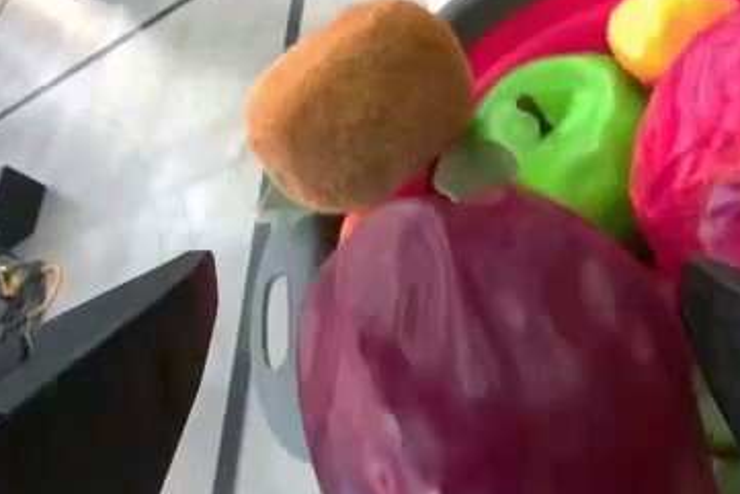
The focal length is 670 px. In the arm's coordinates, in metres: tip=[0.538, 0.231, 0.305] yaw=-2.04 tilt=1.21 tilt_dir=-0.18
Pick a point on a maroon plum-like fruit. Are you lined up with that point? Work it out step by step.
Maroon plum-like fruit: at (509, 365)
Where the gripper would land, going straight down: (452, 281)
Gap right in the image: about 0.007 m
Gap up in the image: about -0.017 m
Image right, in the arm's axes = (cos(yaw), sin(yaw)) = (cos(-2.04), sin(-2.04)) = (-0.452, -0.892)
Image up, in the arm's axes = (-sin(yaw), cos(yaw)) = (0.892, -0.452)
Move = gap right * image right + gap up * image up = 0.007 * (-0.452, -0.892) + (-0.017) * (0.892, -0.452) = (-0.018, 0.001) m
New position = tip + move = (0.538, 0.231) + (-0.018, 0.001) = (0.520, 0.232) m
Length of the move = sqrt((-0.018)^2 + 0.001^2) = 0.018 m
Lined up (within 0.02 m)? 0.018 < 0.02, so yes
